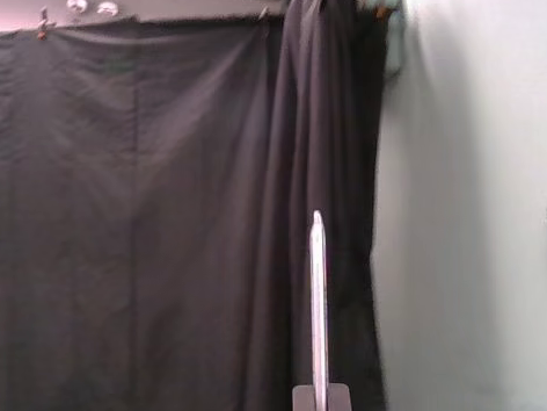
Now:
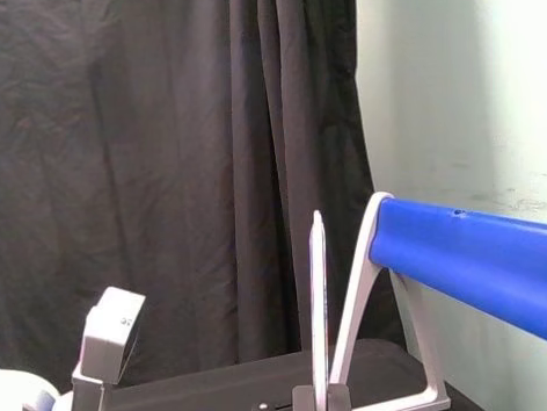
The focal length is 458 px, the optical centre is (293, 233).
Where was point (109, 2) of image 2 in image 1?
[160, 169]
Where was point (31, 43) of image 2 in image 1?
[86, 195]
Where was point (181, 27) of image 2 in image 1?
[220, 196]
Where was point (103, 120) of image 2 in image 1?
[137, 268]
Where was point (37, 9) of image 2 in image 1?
[98, 168]
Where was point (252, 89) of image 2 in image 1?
[277, 263]
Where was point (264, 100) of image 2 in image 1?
[287, 273]
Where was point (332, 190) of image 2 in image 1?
[343, 368]
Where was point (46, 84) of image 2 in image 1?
[92, 231]
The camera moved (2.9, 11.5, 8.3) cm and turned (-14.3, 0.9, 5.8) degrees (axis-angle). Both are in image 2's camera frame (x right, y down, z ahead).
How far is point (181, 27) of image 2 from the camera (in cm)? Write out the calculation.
Same point in image 1: (220, 196)
Lens distortion: small
Without the rotation = (220, 196) rotated by (14.3, -0.9, -5.8) degrees = (199, 85)
Shift in y = 85 - 27 = 58 px
Pixels from centre = 85 - 233 = -148 px
Depth = (focal length * move down - pixels from centre * move ahead) / shift = (458 * 11.5 - (-148) * 8.3) / 58 = (5267 - (-1228.4)) / 58 = 6495.4 / 58 = 112.0 cm
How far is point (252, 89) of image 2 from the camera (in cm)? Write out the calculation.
Same point in image 1: (277, 263)
Lens distortion: small
Without the rotation = (277, 263) rotated by (14.3, -0.9, -5.8) degrees = (267, 150)
Shift in y = 150 - 89 = 61 px
Pixels from centre = 150 - 233 = -83 px
Depth = (focal length * move down - pixels from centre * move ahead) / shift = (458 * 11.5 - (-83) * 8.3) / 61 = (5267 - (-688.9)) / 61 = 5955.9 / 61 = 97.6 cm
